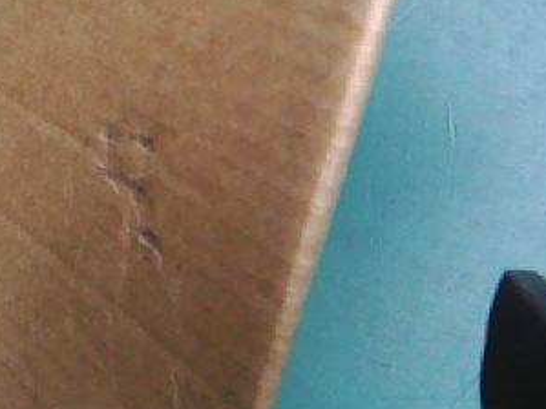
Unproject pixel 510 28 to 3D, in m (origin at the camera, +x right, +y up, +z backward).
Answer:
(0.058, 0.043, -0.222)

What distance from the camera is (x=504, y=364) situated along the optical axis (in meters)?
0.119

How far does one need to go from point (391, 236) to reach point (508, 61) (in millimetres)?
52

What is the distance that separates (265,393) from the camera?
5.11 inches

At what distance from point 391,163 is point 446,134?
0.60 inches

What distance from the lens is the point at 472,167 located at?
0.228 meters

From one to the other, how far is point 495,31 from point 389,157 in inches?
1.59

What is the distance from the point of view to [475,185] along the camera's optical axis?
229 millimetres

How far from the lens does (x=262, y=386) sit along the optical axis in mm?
129

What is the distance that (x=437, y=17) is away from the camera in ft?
0.728

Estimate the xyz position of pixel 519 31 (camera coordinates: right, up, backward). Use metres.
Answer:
(0.060, 0.042, -0.222)

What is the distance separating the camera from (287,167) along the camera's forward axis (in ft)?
0.412

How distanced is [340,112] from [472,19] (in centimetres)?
11.5

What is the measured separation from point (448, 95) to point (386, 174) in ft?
0.082

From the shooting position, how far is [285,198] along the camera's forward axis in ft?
0.413

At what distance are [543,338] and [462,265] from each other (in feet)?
0.417

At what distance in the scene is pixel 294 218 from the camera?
0.125 metres

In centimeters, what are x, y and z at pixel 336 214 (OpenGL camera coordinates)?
(1.6, -0.2, -23.2)
